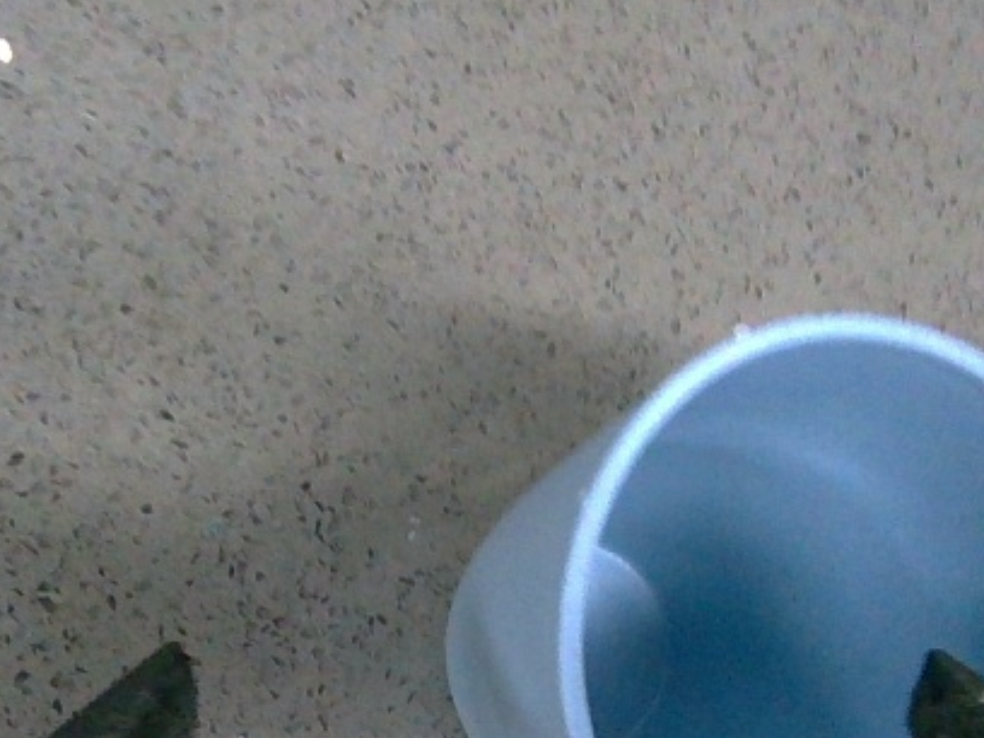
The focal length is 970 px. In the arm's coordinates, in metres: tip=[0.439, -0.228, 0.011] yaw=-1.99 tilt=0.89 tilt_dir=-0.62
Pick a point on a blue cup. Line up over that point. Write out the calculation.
Blue cup: at (695, 625)
Going straight down, the gripper lands at: (553, 684)
Gap right in the image ~ 0.060 m
Gap up in the image ~ 0.028 m
Image right, in the arm's axes = (cos(yaw), sin(yaw)) = (cos(-1.99), sin(-1.99)) = (-0.407, -0.913)
Image up, in the arm's axes = (-sin(yaw), cos(yaw)) = (0.913, -0.407)
Move = gap right * image right + gap up * image up = 0.060 * (-0.407, -0.913) + 0.028 * (0.913, -0.407) = (0.001, -0.066) m
Goal = tip + move = (0.439, -0.228) + (0.001, -0.066) = (0.440, -0.294) m
Length of the move = sqrt(0.001**2 + (-0.066)**2) = 0.066 m
Lined up before moving (within 0.02 m)? 0.066 >= 0.02, so no
